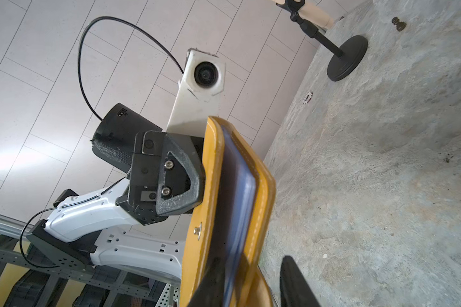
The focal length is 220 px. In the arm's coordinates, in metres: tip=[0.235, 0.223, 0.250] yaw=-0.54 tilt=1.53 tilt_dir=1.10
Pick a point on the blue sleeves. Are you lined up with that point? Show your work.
Blue sleeves: at (239, 198)
Where the gripper would land if lowered vertically: (251, 265)
Error right in the image ≈ 0.015 m, ignoring height (the point only appears left of the landing spot because of the viewpoint)
Error up in the image ≈ 0.015 m
Image right, in the arm's axes = (cos(yaw), sin(yaw)) = (cos(-0.54), sin(-0.54)) = (0.858, -0.514)
Image up, in the arm's axes = (-sin(yaw), cos(yaw)) = (0.514, 0.858)
Move = error right × image right + error up × image up = 0.015 × (0.858, -0.514) + 0.015 × (0.514, 0.858) = (0.021, 0.005) m
Target = tip + move = (0.235, 0.223) + (0.021, 0.005) = (0.256, 0.228) m
Distance to move = √(0.021² + 0.005²) = 0.022 m
Lined up (within 0.02 m)? 0.022 ≥ 0.02, so no
